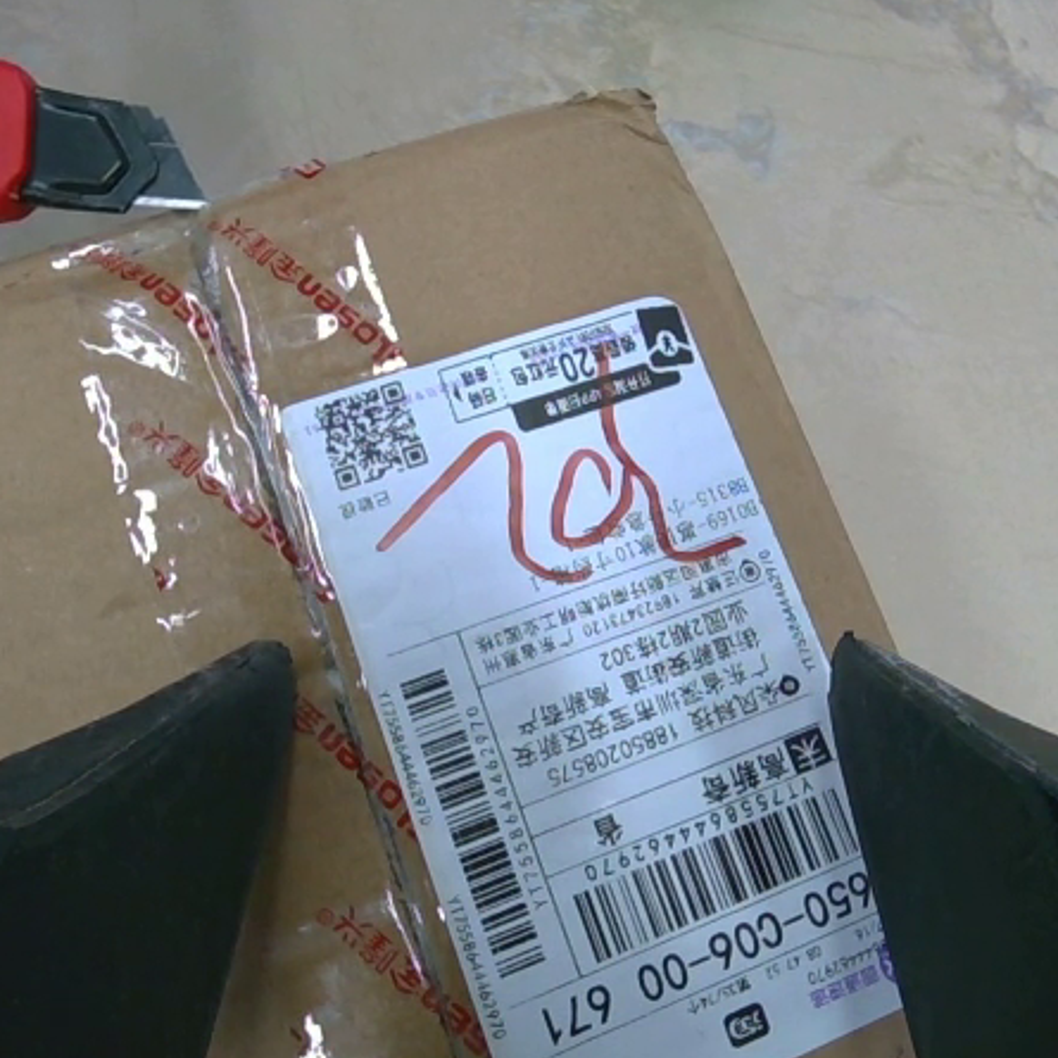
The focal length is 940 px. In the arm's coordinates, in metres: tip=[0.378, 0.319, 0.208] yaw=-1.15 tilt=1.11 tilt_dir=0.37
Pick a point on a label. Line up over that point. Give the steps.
Label: pixel (595, 664)
Going straight down, the gripper lands at: (550, 664)
Offset right in the image ≈ 0.008 m
Offset up in the image ≈ 0.000 m
Image right, in the arm's axes = (cos(yaw), sin(yaw)) = (cos(-1.15), sin(-1.15)) = (0.408, -0.913)
Image up, in the arm's axes = (-sin(yaw), cos(yaw)) = (0.913, 0.408)
Move = offset right * image right + offset up * image up = 0.008 * (0.408, -0.913) + 0.000 * (0.913, 0.408) = (0.003, -0.007) m
New position = tip + move = (0.378, 0.319) + (0.003, -0.007) = (0.381, 0.312) m
Distance to move = sqrt(0.003^2 + (-0.007)^2) = 0.008 m
Lined up before moving (within 0.02 m)? 0.008 < 0.02, so yes
